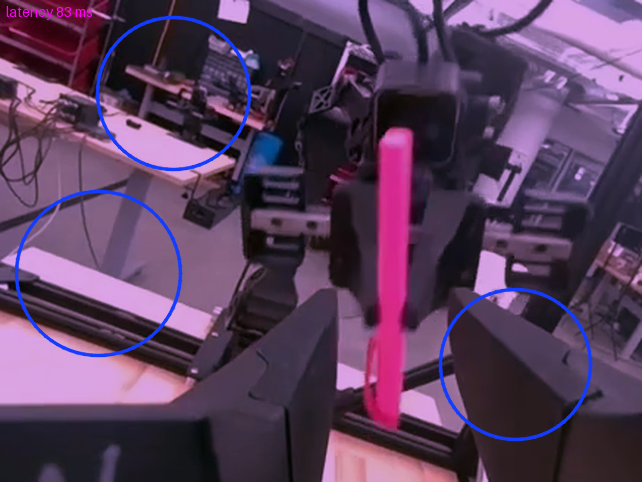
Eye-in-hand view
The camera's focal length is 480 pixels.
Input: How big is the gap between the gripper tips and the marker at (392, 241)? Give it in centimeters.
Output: 5.9 cm from the fingertips.
